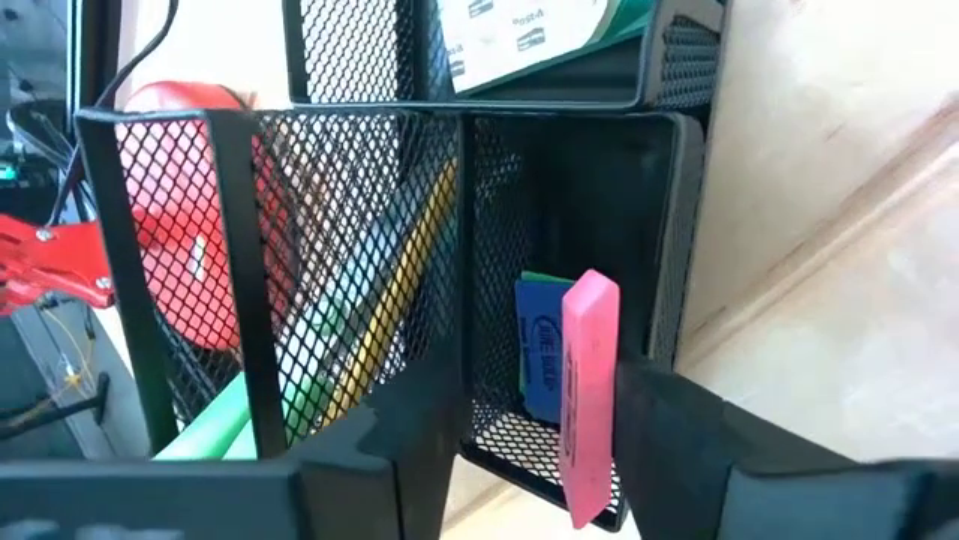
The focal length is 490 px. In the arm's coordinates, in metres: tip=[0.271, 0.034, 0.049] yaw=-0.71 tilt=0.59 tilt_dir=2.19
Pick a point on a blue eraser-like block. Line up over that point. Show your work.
Blue eraser-like block: at (537, 293)
Spot straight below the gripper: (608, 305)
Offset right in the image: about -0.018 m
Offset up in the image: about 0.004 m
Image right, in the arm's axes = (cos(yaw), sin(yaw)) = (cos(-0.71), sin(-0.71)) = (0.758, -0.652)
Image up, in the arm's axes = (-sin(yaw), cos(yaw)) = (0.652, 0.758)
Move = offset right * image right + offset up * image up = -0.018 * (0.758, -0.652) + 0.004 * (0.652, 0.758) = (-0.011, 0.015) m
Goal = tip + move = (0.271, 0.034) + (-0.011, 0.015) = (0.260, 0.049) m
Distance to move = sqrt((-0.011)^2 + 0.015^2) = 0.019 m
Lined up to begin with (within 0.02 m)? 0.019 < 0.02, so yes
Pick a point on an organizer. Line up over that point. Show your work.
Organizer: at (541, 182)
Spot straight below the gripper: (608, 305)
Offset right in the image: about -0.023 m
Offset up in the image: about 0.039 m
Image right, in the arm's axes = (cos(yaw), sin(yaw)) = (cos(-0.71), sin(-0.71)) = (0.758, -0.652)
Image up, in the arm's axes = (-sin(yaw), cos(yaw)) = (0.652, 0.758)
Move = offset right * image right + offset up * image up = -0.023 * (0.758, -0.652) + 0.039 * (0.652, 0.758) = (0.008, 0.045) m
Goal = tip + move = (0.271, 0.034) + (0.008, 0.045) = (0.279, 0.079) m
Distance to move = sqrt(0.008^2 + 0.045^2) = 0.046 m
Lined up to begin with (within 0.02 m)? 0.046 >= 0.02, so no
